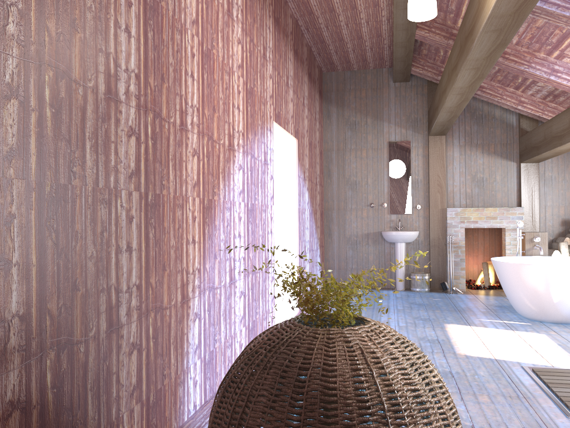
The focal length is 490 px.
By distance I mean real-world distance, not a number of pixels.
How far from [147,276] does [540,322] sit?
182 inches

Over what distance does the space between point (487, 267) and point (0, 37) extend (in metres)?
7.87

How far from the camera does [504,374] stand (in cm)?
362

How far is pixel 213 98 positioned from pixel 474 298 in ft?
17.2

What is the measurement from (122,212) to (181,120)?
834 millimetres

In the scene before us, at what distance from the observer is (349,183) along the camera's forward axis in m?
8.26

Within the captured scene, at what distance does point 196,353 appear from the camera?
3.01m

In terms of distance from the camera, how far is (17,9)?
1.60m

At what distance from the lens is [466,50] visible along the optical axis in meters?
4.08

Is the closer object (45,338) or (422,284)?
(45,338)

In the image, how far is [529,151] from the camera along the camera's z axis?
23.5ft

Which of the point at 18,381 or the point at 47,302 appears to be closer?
the point at 18,381

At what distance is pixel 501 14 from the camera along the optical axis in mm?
3193

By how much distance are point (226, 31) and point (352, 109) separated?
4.92 metres

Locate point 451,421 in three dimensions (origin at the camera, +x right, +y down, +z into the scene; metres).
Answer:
(0.57, 0.71, 1.69)

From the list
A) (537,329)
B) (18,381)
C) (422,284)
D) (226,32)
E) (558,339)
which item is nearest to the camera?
(18,381)

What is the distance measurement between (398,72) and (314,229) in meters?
2.73

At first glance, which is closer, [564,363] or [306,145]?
[564,363]

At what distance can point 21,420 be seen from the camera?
5.25 ft

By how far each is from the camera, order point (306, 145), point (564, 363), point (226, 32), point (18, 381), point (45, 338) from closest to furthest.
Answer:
point (18, 381), point (45, 338), point (226, 32), point (564, 363), point (306, 145)

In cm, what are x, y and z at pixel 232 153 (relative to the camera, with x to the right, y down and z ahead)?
(-39, -46, 373)

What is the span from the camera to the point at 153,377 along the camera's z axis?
2477 mm

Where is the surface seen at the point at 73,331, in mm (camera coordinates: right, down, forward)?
(-798, 442, 1860)
